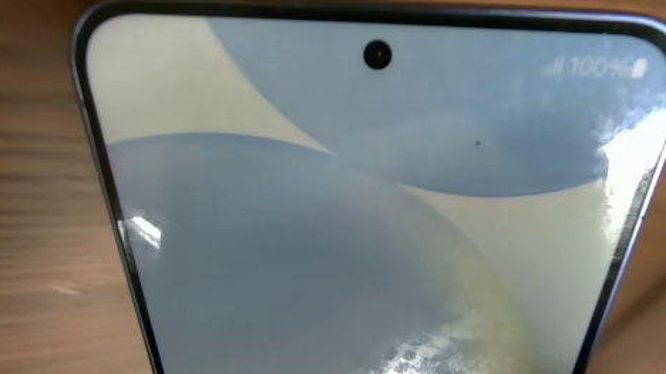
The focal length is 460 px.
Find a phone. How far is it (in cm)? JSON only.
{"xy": [379, 162], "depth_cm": 6.1}
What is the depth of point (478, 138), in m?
0.060
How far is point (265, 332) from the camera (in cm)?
7.7
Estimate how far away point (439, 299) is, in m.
0.072
